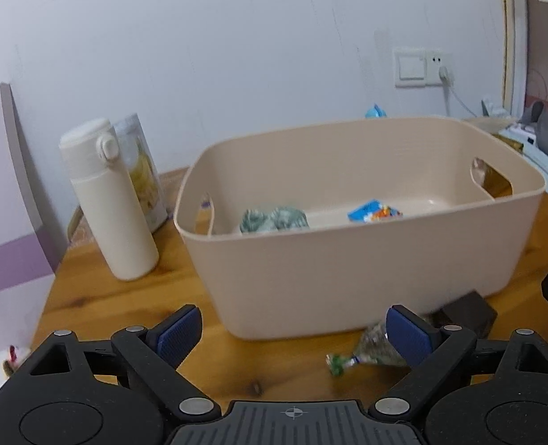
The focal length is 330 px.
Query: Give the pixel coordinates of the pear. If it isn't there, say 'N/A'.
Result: N/A
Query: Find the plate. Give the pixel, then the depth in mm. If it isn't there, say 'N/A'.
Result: N/A
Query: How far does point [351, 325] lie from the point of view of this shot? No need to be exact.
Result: 242 mm.
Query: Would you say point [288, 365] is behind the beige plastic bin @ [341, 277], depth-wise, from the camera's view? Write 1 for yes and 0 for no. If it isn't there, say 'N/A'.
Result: 1
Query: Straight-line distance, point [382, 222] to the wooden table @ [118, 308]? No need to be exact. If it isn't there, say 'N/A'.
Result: 283 mm.
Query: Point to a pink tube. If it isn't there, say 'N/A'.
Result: N/A
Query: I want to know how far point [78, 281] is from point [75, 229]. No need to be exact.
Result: 165 mm.
